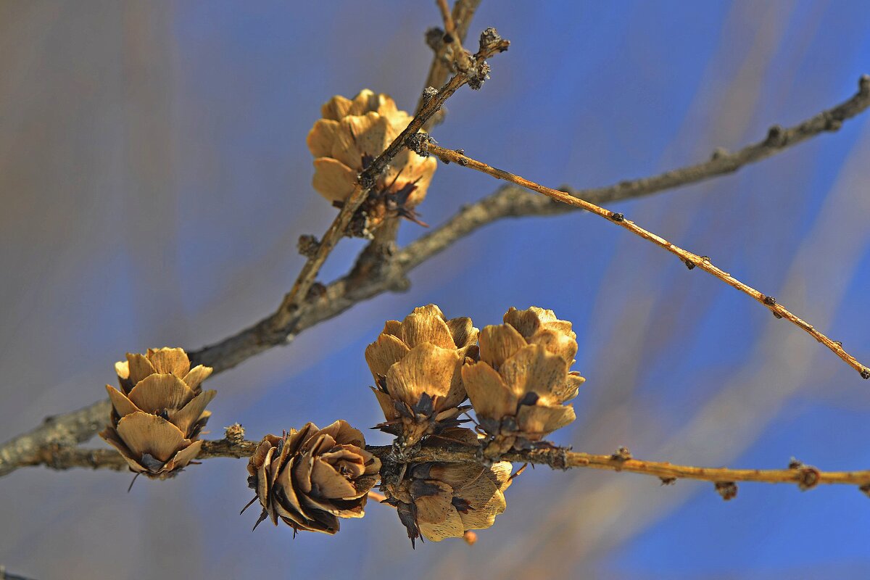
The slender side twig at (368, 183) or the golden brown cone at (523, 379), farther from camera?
the slender side twig

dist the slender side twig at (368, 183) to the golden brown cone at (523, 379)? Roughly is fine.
~5 cm

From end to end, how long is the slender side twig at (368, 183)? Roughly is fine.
~6 cm

